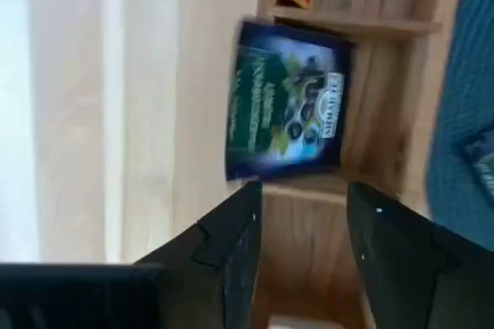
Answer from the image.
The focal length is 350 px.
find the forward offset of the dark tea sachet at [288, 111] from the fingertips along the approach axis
roughly 2 inches

